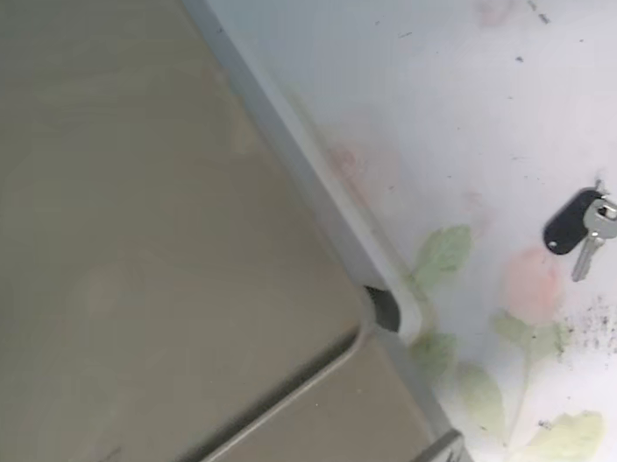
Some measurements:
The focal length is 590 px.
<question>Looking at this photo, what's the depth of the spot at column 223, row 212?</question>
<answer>Approx. 8.7 inches.</answer>
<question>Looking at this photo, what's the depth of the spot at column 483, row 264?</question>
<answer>Approx. 15.3 inches.</answer>
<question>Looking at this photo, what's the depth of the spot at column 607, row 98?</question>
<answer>Approx. 14.9 inches.</answer>
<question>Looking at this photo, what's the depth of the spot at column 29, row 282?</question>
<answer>Approx. 9.3 inches.</answer>
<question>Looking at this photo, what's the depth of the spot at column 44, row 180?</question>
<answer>Approx. 9.6 inches.</answer>
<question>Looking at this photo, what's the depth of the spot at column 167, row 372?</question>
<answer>Approx. 8.5 inches.</answer>
